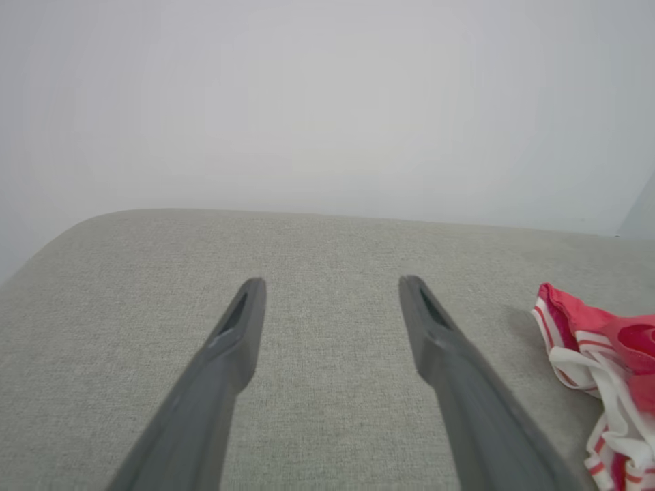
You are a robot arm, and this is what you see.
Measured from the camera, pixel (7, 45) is 423 millimeters away.
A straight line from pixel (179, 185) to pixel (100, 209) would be 145 millimeters long.
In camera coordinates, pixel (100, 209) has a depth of 568 millimeters.
